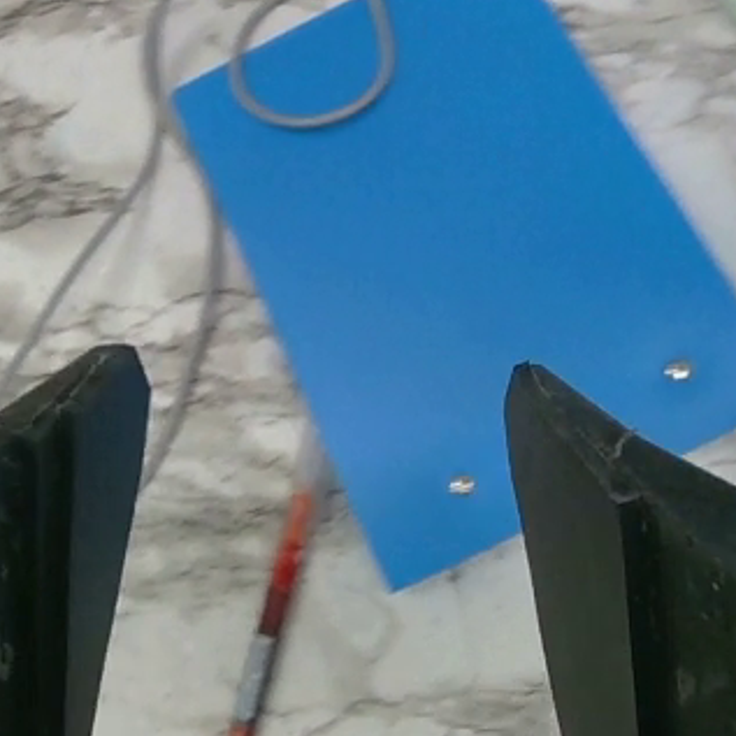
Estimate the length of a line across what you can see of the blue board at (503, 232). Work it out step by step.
Actual size ≈ 15.8 cm
Edge pixels: (284, 343), (649, 160)
Size in pixels = √((649 - 284)² + (343 - 160)²) = 408 px
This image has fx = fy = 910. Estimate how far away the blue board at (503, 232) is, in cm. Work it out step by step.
Depth = focal length × actual size / size in pixels = 910 × 15.8 / 408 = 35.2 cm
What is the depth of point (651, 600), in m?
0.079
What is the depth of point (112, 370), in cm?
14.2
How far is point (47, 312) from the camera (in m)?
0.387
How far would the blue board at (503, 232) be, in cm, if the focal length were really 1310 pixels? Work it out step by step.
Depth = focal length × actual size / size in pixels = 1310 × 15.8 / 408 = 50.7 cm
